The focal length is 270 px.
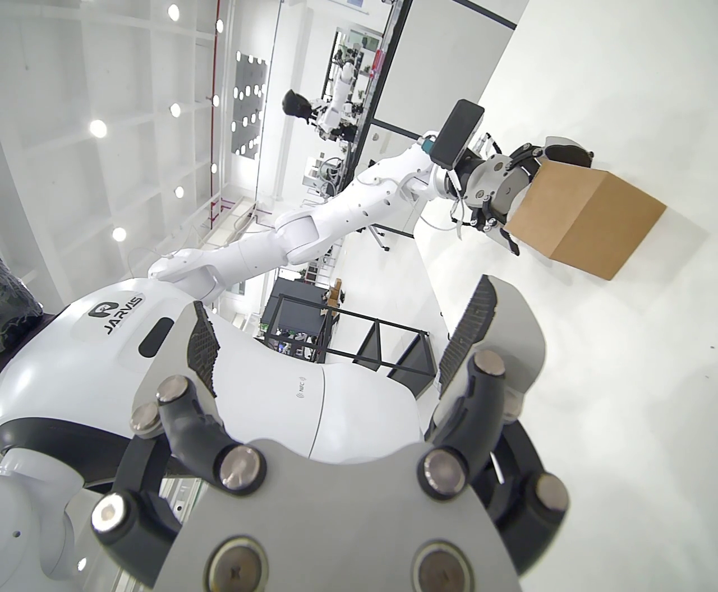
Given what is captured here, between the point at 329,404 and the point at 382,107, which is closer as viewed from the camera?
the point at 329,404

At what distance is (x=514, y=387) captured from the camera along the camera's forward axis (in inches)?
2.97

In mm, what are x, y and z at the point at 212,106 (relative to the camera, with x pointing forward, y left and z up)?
(5800, 3003, 4013)

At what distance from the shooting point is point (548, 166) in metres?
0.265

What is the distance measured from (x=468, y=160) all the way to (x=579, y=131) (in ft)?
0.474

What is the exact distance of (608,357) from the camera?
9.16 inches

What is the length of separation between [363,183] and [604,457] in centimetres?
47.6

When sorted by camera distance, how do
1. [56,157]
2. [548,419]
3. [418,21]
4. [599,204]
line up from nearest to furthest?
1. [599,204]
2. [548,419]
3. [418,21]
4. [56,157]

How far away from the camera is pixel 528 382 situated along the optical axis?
75mm

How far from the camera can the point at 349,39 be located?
4.846 meters

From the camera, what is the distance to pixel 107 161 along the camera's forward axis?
4.305 meters

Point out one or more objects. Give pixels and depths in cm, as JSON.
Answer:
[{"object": "carton", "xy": [582, 223], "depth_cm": 22.4}]

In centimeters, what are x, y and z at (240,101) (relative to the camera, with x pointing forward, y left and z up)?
(577.0, 237.4, 410.2)

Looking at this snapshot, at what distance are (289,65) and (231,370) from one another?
267.59 inches

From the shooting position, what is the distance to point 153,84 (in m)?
4.518

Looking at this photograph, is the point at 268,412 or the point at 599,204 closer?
the point at 599,204

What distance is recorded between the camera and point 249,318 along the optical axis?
548.9 cm

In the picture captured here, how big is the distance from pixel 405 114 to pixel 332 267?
503.1 cm
